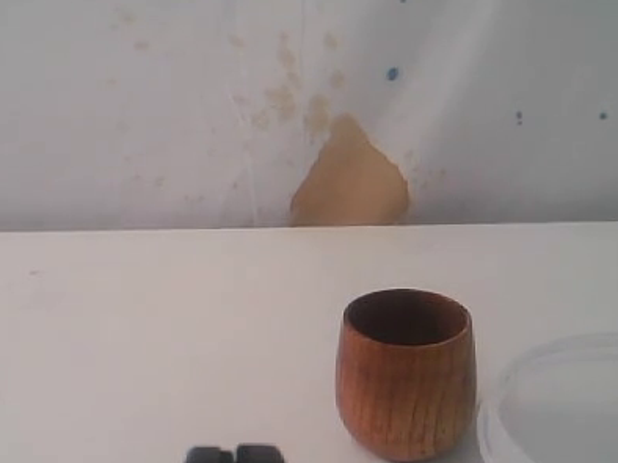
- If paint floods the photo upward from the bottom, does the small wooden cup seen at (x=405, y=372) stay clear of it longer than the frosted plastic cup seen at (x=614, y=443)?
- Yes
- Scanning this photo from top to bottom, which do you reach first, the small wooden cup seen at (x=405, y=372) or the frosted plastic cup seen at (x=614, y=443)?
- The small wooden cup
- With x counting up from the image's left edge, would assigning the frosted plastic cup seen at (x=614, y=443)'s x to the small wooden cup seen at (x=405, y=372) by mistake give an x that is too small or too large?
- Too large
